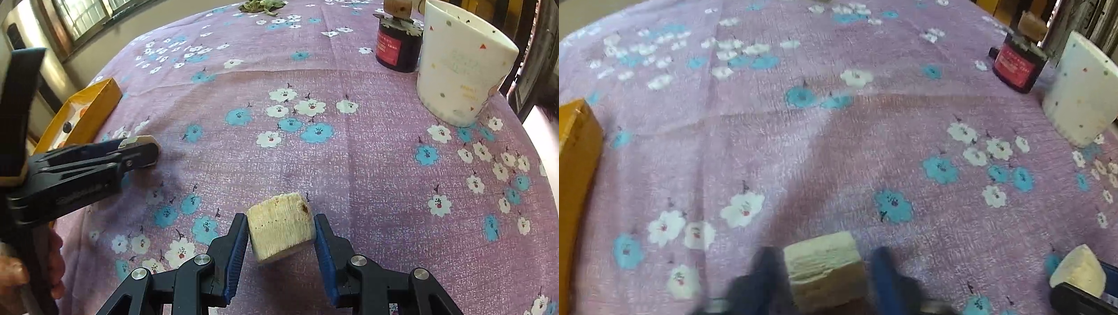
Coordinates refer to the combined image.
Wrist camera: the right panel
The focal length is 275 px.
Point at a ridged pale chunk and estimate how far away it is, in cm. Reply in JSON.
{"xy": [824, 279], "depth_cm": 10.4}
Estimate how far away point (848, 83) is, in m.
0.21
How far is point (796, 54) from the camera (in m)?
0.24
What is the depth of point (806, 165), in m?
0.17
